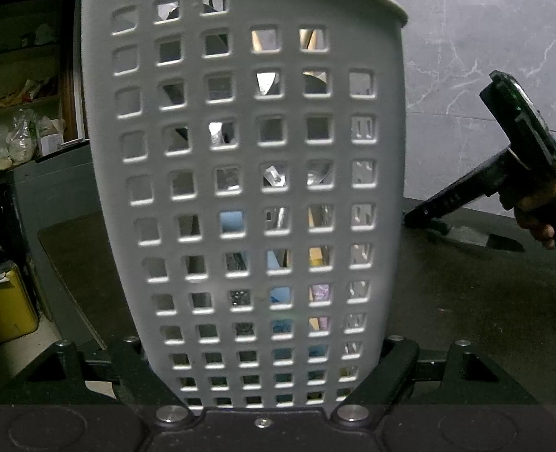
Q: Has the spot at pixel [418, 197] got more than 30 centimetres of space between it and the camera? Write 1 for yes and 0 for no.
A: 1
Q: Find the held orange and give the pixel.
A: Can't see any held orange
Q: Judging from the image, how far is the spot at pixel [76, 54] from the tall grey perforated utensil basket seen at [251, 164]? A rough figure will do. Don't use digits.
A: Two hundred eleven centimetres
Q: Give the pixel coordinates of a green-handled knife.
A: Not in this picture
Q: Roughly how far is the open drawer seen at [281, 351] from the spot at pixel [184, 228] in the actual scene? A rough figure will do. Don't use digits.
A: Not visible
